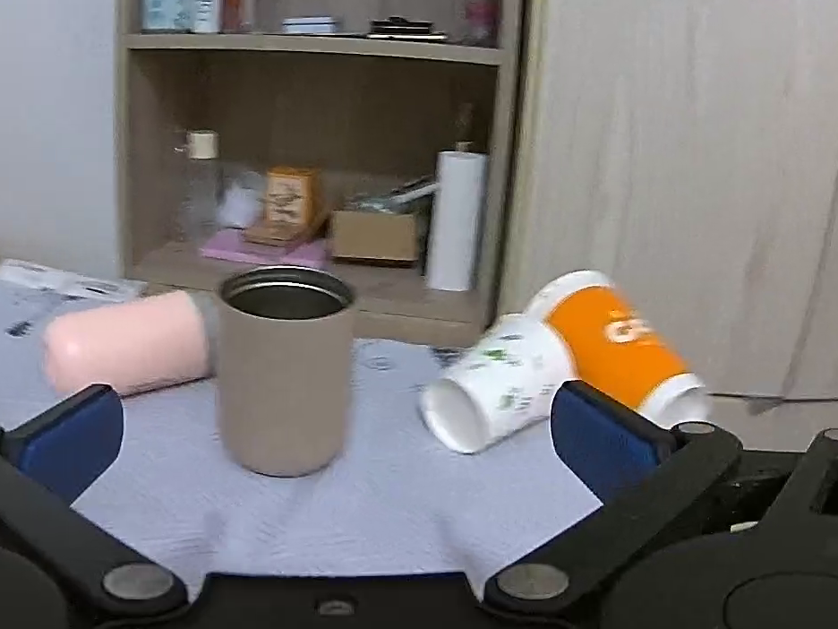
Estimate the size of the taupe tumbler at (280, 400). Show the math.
True size ≈ 12.1 cm
Edges: (278, 476), (285, 265)
Size in the image = √((285 - 278)² + (476 - 265)²) = 211 px
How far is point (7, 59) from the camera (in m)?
1.218
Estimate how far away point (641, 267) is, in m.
0.679
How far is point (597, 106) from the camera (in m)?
0.644
